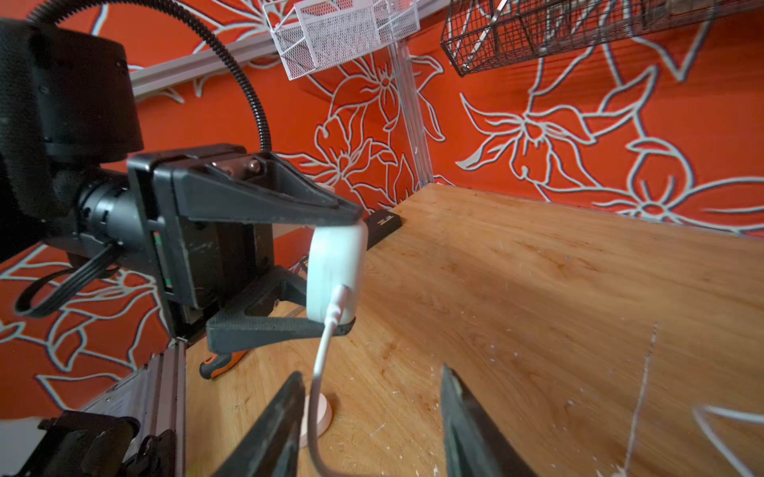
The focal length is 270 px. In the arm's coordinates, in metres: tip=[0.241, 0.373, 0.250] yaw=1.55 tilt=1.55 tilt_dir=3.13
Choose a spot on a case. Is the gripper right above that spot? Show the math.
Case: at (337, 264)
Spot straight below the gripper: below the image
Error right in the image ≈ -0.013 m
Error up in the image ≈ 0.046 m
Image right, in the arm's axes = (cos(yaw), sin(yaw)) = (cos(1.55), sin(1.55)) = (0.021, 1.000)
Image up, in the arm's axes = (-sin(yaw), cos(yaw)) = (-1.000, 0.021)
Move = error right × image right + error up × image up = -0.013 × (0.021, 1.000) + 0.046 × (-1.000, 0.021) = (-0.046, -0.012) m
Target = tip + move = (0.241, 0.373) + (-0.046, -0.012) = (0.195, 0.361) m
Length of the move = √((-0.046)² + (-0.012)²) = 0.048 m
Lined up (within 0.02 m)? 0.048 ≥ 0.02, so no
